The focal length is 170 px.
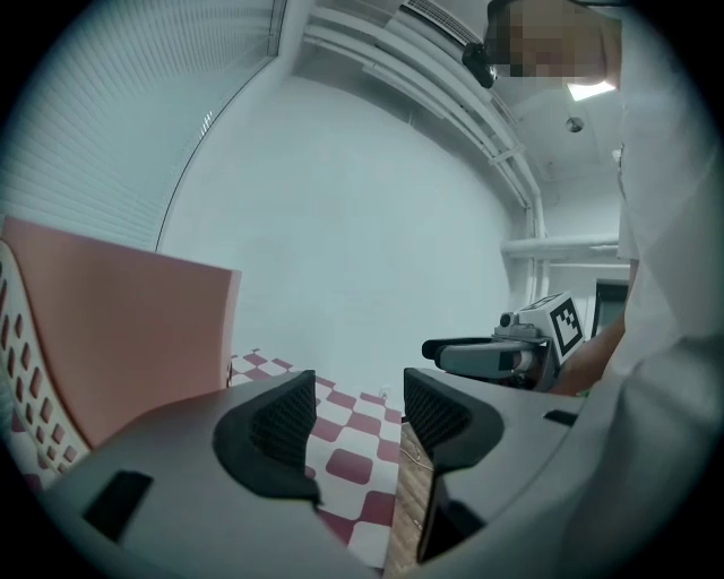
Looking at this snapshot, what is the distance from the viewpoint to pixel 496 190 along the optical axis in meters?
1.603

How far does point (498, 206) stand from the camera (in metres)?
1.608

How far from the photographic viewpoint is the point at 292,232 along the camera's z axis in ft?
2.636

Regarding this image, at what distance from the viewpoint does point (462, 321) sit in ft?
4.444

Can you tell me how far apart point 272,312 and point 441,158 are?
1781 mm

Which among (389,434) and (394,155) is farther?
(394,155)

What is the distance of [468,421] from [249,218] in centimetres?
96.7

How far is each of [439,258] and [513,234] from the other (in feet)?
5.196

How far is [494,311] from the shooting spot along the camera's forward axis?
159.6 centimetres

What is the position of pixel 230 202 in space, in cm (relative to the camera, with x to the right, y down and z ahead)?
(-64.3, -41.6, 65.8)

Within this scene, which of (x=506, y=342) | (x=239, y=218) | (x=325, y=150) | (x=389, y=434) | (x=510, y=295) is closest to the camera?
(x=506, y=342)

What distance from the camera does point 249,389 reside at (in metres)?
0.061

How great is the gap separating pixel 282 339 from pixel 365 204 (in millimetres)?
892

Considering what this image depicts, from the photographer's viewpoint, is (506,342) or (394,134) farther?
(394,134)

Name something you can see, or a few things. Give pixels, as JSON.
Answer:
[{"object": "pink folder", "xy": [125, 340]}]

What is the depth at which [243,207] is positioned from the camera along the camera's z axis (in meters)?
0.692

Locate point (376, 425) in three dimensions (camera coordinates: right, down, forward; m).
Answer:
(0.037, 0.369, 0.383)

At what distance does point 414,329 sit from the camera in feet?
3.746
